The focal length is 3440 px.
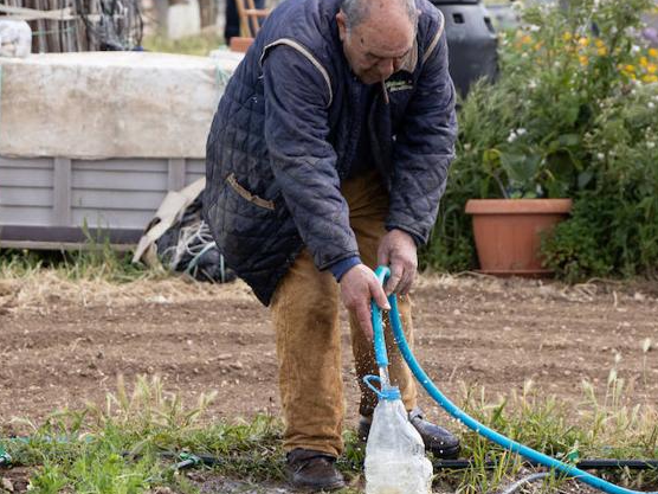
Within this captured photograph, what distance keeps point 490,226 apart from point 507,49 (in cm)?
283

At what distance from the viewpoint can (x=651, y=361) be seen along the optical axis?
12951mm

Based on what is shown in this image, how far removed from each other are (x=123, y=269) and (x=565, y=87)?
7.69 ft

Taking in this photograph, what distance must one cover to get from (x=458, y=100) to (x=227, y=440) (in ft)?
24.6

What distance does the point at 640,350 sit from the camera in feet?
43.9

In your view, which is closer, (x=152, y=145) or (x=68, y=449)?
(x=68, y=449)

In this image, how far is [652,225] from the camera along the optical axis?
15.9m

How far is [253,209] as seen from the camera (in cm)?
984

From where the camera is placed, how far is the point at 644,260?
52.5ft

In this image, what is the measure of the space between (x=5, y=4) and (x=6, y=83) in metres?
1.66

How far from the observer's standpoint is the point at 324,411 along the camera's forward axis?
395 inches

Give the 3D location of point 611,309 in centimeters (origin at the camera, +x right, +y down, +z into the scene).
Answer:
(123, 27, 1502)

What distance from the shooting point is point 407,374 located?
1054 centimetres

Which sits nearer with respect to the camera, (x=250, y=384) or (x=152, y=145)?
(x=250, y=384)

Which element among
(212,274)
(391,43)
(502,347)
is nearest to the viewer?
(391,43)

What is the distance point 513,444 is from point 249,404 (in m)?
2.22

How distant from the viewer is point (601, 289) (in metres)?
15.8

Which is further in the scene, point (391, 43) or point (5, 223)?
point (5, 223)

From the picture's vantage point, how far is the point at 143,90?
1625 cm

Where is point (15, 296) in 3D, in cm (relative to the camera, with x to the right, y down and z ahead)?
(-139, 22, 1532)

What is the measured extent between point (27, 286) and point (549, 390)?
4.07 m

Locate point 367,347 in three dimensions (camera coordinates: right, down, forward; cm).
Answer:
(12, 31, 1055)

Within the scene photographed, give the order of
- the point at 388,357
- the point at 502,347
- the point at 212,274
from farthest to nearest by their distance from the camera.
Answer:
the point at 212,274 > the point at 502,347 > the point at 388,357
